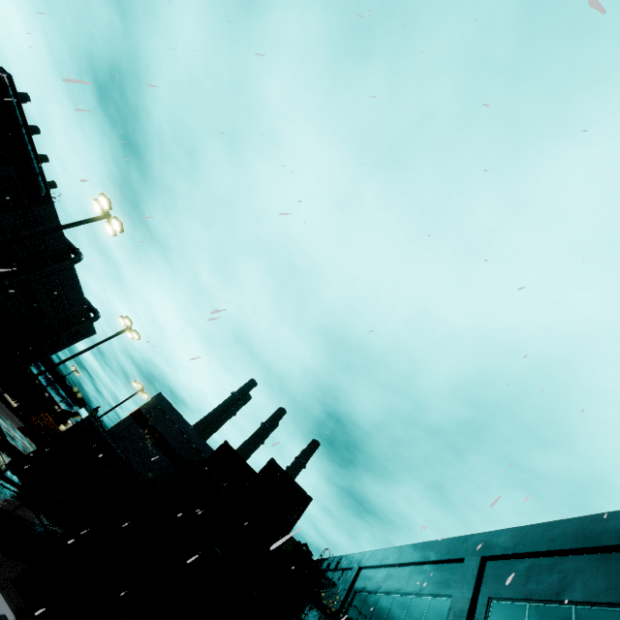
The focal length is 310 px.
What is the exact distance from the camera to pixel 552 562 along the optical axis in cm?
941

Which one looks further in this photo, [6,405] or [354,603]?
[6,405]

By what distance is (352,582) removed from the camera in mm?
18906

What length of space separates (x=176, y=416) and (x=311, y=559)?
60.9ft

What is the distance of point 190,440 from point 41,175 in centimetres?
3400

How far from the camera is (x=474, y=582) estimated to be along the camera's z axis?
11070 millimetres

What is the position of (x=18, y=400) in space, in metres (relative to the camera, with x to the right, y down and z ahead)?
(-41.00, 12.76, 43.66)

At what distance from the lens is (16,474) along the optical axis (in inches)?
445

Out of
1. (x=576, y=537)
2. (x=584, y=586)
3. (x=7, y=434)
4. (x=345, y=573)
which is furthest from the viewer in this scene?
(x=345, y=573)

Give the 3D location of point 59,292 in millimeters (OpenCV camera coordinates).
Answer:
(-37589, -2690, 46531)

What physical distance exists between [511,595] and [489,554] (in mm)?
1626

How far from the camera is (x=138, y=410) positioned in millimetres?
31422

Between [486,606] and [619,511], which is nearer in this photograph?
[619,511]

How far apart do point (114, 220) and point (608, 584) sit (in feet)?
76.7

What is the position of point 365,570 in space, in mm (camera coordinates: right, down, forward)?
(3414, 15942, 19000)

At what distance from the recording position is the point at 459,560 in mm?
12641

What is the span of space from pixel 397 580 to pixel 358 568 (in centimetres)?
506

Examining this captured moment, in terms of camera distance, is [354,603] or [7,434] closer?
[7,434]

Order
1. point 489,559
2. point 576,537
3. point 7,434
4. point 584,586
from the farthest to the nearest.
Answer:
1. point 7,434
2. point 489,559
3. point 576,537
4. point 584,586

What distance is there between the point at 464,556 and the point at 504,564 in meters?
1.94

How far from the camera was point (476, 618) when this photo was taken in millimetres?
10250

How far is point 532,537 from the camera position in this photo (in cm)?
1038

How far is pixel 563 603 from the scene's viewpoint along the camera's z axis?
8.43 m
